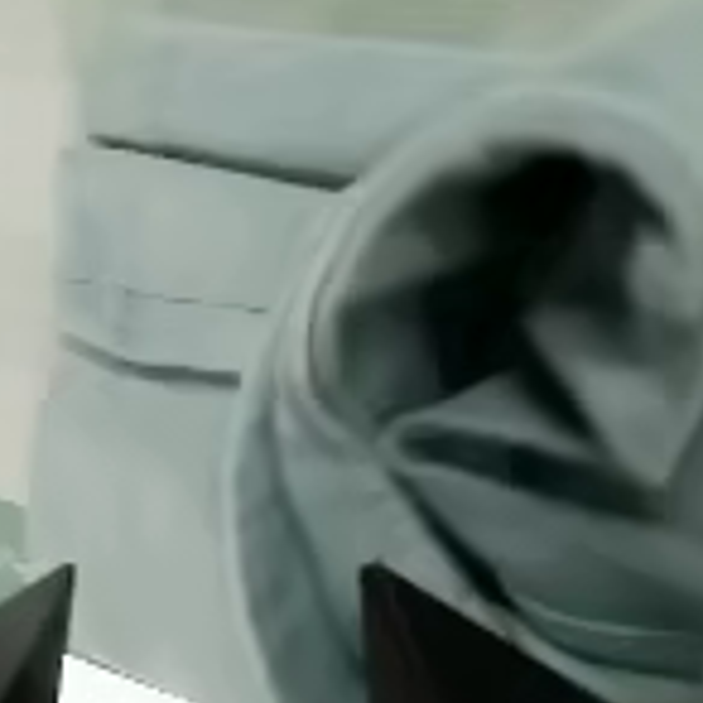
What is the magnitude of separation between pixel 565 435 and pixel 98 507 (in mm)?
134

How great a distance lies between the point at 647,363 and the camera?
213 millimetres

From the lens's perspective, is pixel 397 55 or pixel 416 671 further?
pixel 397 55

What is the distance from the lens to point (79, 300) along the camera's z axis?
0.286m

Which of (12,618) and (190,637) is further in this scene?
(190,637)

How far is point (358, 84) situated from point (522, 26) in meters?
0.036

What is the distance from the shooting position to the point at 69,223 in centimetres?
28.4

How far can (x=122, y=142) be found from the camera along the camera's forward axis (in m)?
0.271

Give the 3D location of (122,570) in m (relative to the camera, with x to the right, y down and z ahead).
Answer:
(-0.062, 0.060, 0.294)

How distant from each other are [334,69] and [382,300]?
0.050m

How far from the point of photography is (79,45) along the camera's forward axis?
0.900ft

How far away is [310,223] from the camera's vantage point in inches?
9.57

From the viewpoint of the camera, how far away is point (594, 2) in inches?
8.18

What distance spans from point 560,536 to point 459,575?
2.5 cm

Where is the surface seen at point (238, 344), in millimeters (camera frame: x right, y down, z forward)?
(-27, -2, 259)

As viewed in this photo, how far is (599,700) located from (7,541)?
227 millimetres

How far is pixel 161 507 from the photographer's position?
282 mm

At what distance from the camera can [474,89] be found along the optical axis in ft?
0.724

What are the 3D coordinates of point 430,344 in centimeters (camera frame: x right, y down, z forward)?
(1.7, -0.1, 23.7)

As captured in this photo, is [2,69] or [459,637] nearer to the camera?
[459,637]

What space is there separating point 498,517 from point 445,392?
0.092 ft
